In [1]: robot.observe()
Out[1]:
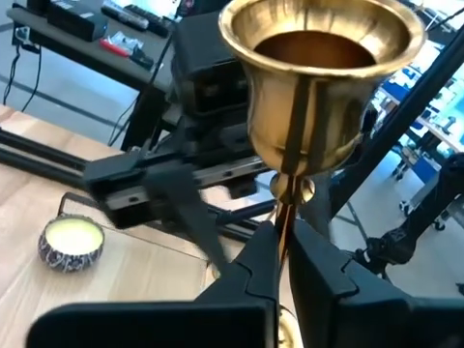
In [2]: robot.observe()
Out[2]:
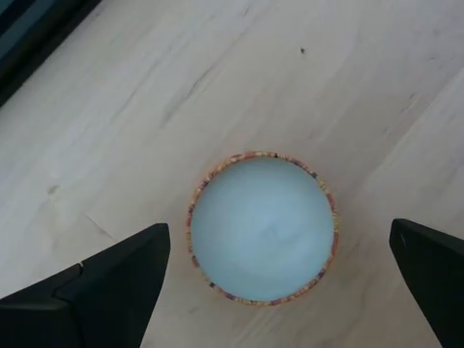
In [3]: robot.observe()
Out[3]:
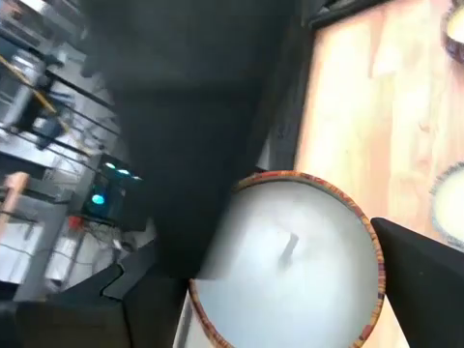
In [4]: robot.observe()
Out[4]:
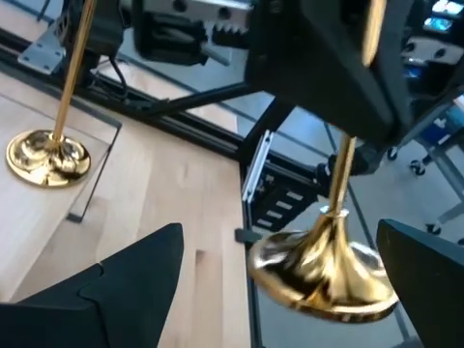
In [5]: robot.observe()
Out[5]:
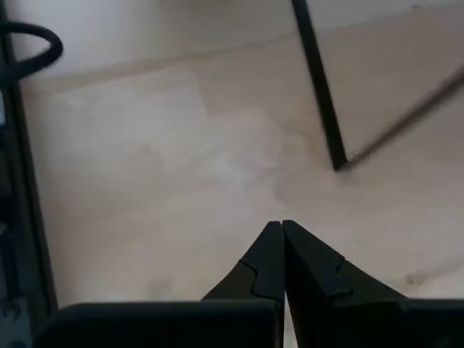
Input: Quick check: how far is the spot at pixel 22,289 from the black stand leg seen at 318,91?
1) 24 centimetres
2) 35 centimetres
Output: 1)
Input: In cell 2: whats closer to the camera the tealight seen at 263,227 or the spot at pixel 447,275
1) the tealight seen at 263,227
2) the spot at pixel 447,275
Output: 2)
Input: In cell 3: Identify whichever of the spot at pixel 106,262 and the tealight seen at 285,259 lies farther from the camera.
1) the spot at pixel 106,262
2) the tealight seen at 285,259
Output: 1)
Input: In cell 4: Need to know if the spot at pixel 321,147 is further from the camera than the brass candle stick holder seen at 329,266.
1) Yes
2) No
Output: 1)
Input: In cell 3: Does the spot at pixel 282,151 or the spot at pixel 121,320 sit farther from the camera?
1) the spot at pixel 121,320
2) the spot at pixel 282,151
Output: 2)
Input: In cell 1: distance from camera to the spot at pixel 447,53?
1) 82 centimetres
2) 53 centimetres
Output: 2)
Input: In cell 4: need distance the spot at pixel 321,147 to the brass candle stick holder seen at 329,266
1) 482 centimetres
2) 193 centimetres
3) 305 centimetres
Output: 3)
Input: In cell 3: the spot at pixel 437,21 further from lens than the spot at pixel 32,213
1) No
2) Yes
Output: 1)
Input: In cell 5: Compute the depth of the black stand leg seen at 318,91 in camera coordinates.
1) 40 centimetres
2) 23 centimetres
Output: 2)
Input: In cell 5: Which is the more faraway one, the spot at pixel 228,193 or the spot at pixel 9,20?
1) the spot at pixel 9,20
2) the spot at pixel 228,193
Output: 1)
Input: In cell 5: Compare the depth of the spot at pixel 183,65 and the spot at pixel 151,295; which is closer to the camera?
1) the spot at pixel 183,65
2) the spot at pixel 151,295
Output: 2)
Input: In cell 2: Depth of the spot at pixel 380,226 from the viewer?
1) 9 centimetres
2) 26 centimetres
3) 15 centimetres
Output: 3)
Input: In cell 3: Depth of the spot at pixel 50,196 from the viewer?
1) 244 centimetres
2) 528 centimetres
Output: 1)
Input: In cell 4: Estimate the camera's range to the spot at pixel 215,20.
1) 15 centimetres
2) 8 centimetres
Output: 1)
